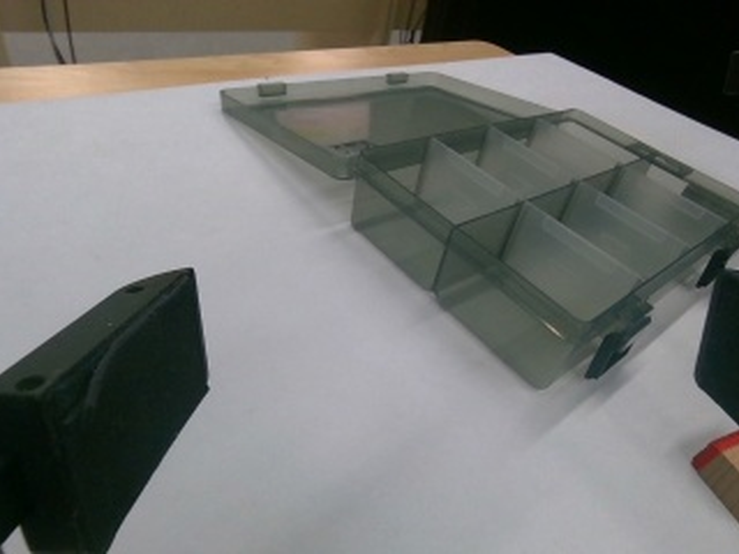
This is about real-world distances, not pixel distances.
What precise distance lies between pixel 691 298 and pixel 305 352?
21.2cm

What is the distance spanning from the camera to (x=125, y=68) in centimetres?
40.5

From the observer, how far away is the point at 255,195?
0.266 meters

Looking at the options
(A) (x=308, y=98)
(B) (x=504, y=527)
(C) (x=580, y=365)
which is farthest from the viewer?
(A) (x=308, y=98)

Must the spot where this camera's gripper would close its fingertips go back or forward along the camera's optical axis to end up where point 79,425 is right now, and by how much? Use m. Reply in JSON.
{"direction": "back", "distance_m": 0.055}

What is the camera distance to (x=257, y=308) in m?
0.206

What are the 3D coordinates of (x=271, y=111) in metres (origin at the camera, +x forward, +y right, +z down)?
(0.336, -0.065, -0.110)

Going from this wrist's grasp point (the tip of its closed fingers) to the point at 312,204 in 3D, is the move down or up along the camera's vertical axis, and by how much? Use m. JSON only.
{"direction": "up", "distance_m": 0.046}

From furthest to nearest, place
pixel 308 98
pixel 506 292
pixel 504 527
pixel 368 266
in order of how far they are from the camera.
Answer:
pixel 308 98 > pixel 368 266 > pixel 506 292 > pixel 504 527

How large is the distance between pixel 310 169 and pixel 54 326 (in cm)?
15.8

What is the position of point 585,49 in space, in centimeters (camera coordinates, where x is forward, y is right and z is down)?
(106.3, 47.1, -49.6)

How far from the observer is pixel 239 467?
6.10 inches

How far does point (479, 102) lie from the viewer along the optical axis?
397 millimetres

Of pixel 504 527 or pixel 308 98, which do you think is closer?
pixel 504 527

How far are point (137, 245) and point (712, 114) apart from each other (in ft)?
3.313

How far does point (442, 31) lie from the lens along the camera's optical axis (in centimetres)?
144.4

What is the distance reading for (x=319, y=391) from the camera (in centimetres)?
18.0

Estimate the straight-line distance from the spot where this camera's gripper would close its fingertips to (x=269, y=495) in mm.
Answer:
82

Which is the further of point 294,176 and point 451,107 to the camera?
point 451,107

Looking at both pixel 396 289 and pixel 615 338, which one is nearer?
pixel 615 338

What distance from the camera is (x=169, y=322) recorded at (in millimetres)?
77

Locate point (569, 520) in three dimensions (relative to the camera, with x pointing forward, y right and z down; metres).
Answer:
(0.157, 0.064, 0.079)

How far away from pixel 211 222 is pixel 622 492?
0.673 feet

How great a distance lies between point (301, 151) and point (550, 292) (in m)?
0.146

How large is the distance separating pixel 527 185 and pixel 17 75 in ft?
1.179

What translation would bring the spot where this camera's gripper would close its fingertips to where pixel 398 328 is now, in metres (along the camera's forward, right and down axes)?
(0.097, -0.004, 0.014)

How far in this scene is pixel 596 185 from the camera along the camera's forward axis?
27.0 centimetres
